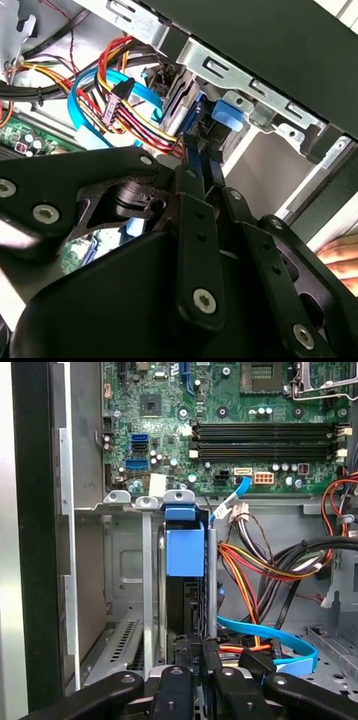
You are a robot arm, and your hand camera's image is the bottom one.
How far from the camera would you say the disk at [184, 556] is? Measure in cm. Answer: Approx. 16.5 centimeters.
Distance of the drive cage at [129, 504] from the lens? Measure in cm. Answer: Approx. 16.5 centimeters.
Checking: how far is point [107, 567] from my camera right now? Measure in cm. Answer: Approx. 32.0 centimeters.
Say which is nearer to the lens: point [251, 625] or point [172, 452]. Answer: Point [251, 625].
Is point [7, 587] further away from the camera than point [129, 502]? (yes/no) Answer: Yes.
